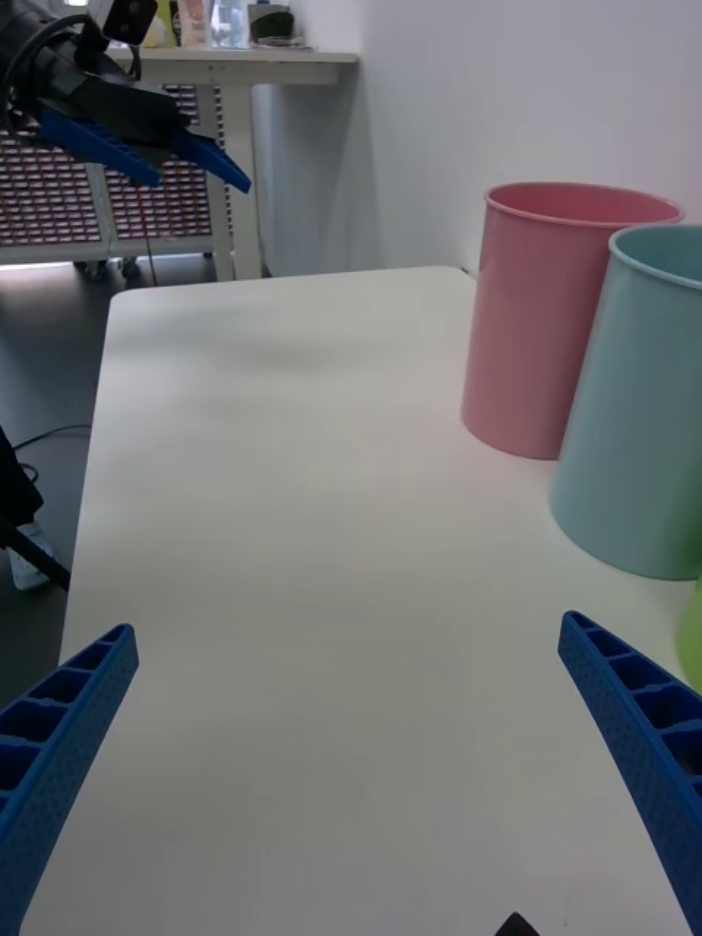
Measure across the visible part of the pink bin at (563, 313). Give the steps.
True span ≈ 27.0 cm
Opposite edges: (554, 460), (587, 184)
Apparent span = √((587 − 554)² + (460 − 184)²) = 278 px
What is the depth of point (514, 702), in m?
0.35
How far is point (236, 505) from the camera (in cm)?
50.0
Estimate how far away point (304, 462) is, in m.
0.55
